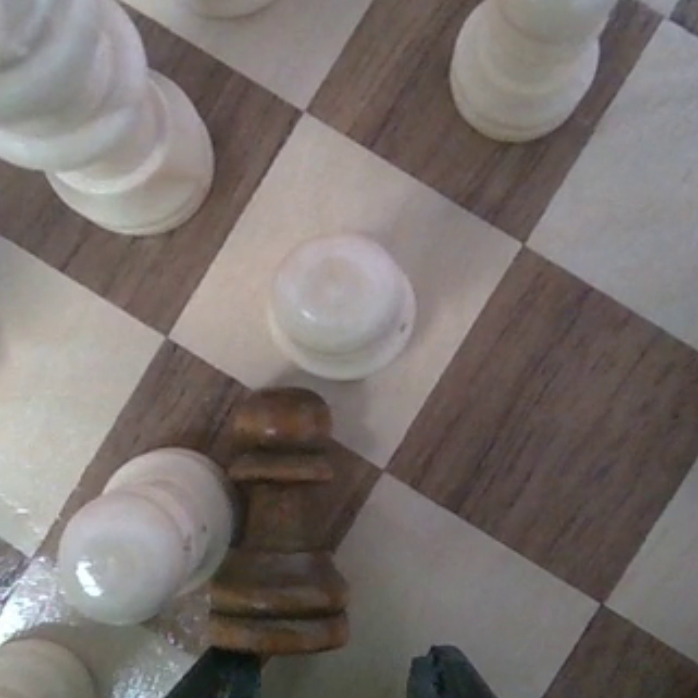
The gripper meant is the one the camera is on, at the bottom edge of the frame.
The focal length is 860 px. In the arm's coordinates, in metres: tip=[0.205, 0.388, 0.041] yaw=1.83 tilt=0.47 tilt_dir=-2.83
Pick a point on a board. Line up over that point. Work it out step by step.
Board: pixel (559, 503)
Spot straight below the gripper: (344, 670)
Error right in the picture ≈ 0.025 m
Error up in the picture ≈ 0.019 m
Picture right, in the arm's axes = (cos(yaw), sin(yaw)) = (cos(1.83), sin(1.83)) = (-0.256, 0.967)
Picture up, in the arm's axes = (-sin(yaw), cos(yaw)) = (-0.967, -0.256)
Move = error right × picture right + error up × picture up = 0.025 × (-0.256, 0.967) + 0.019 × (-0.967, -0.256) = (-0.025, 0.019) m
Goal = tip + move = (0.205, 0.388) + (-0.025, 0.019) = (0.180, 0.407) m
Length of the move = √((-0.025)² + 0.019²) = 0.031 m
Already lined up (within 0.02 m)? 0.031 ≥ 0.02, so no
